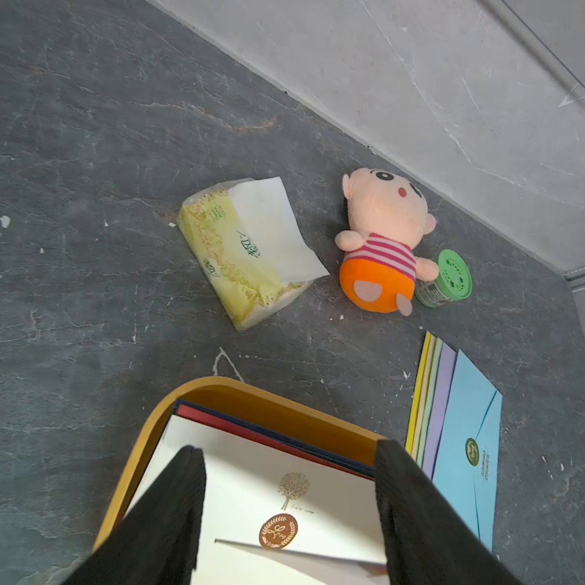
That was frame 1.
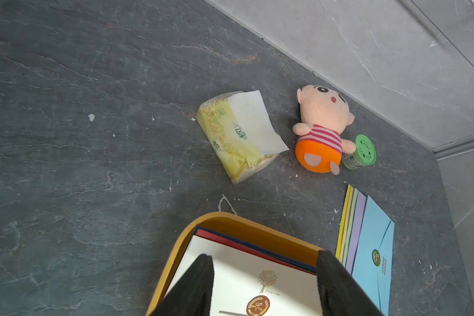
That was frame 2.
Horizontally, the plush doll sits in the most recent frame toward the right.
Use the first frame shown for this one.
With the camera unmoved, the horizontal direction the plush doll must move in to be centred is left.
